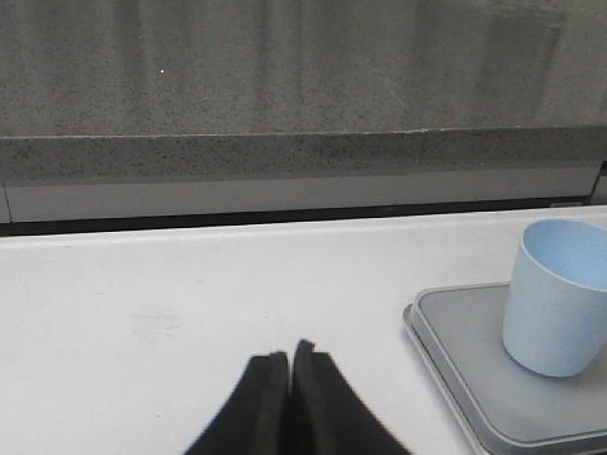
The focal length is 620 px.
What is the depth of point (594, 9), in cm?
104.6
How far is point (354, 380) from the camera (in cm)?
44.4
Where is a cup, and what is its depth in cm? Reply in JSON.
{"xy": [579, 301], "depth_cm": 36.0}
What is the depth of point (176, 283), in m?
0.521
